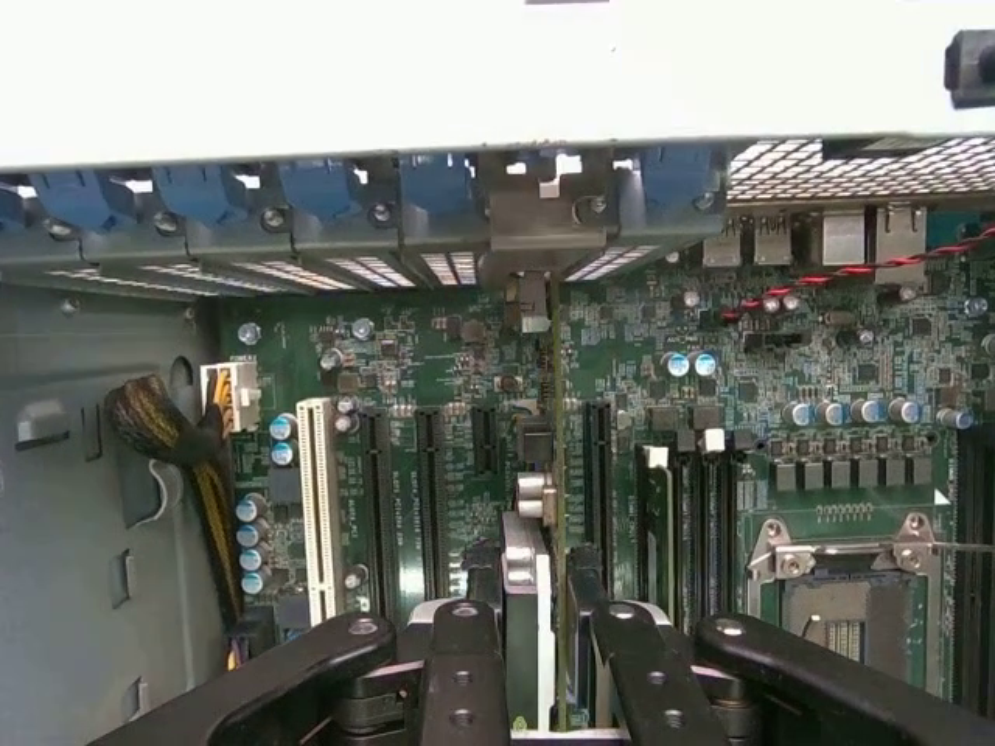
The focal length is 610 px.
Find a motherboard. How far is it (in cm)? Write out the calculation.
Position in the image: (757, 462)
Edge pixels: (235, 453), (956, 475)
Size in pixels = sqrt((956 - 235)^2 + (475 - 453)^2) = 721 px
True size: about 27.4 cm
Depth = focal length * true size / size in pixels = 610 * 27.4 / 721 = 23.2 cm
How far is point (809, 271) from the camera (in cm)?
21.2
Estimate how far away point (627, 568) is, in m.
0.231
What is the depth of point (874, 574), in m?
0.232
